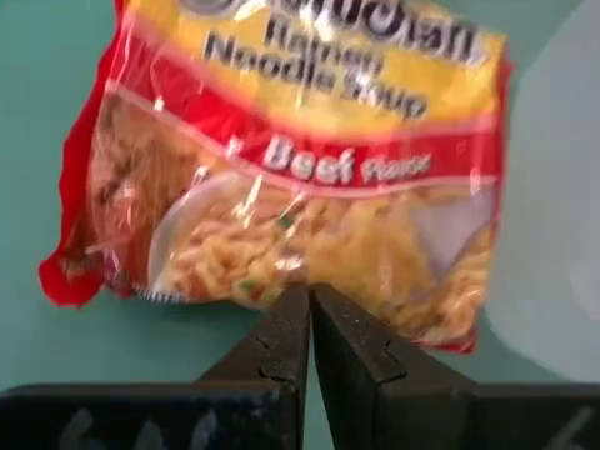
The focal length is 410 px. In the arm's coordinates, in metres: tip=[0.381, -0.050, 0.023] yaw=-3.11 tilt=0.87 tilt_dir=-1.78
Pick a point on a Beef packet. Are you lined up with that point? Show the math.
Beef packet: at (283, 175)
Going straight down, the gripper lands at: (287, 320)
Offset right in the picture ≈ -0.012 m
Offset up in the picture ≈ 0.026 m
Picture right, in the arm's axes = (cos(yaw), sin(yaw)) = (cos(-3.11), sin(-3.11)) = (-1.000, -0.032)
Picture up, in the arm's axes = (-sin(yaw), cos(yaw)) = (0.032, -1.000)
Move = offset right * picture right + offset up * picture up = -0.012 * (-1.000, -0.032) + 0.026 * (0.032, -1.000) = (0.013, -0.026) m
Goal = tip + move = (0.381, -0.050) + (0.013, -0.026) = (0.394, -0.076) m
Length of the move = sqrt(0.013^2 + (-0.026)^2) = 0.029 m
Lined up (within 0.02 m)? 0.029 >= 0.02, so no
